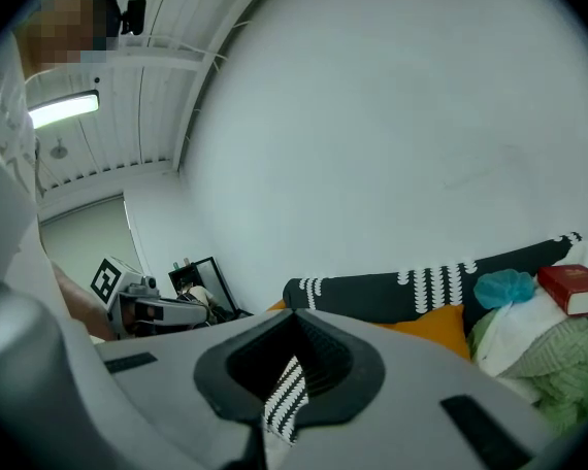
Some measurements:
The actual distance between the spot at pixel (x=172, y=129) and the spot at pixel (x=268, y=279) is close to 7.0 ft.
Going straight from the spot at pixel (x=430, y=171) to the spot at pixel (x=210, y=235) covers 7.0 ft.
The nearer to the camera, of the spot at pixel (x=430, y=171) and the spot at pixel (x=191, y=209), is the spot at pixel (x=430, y=171).
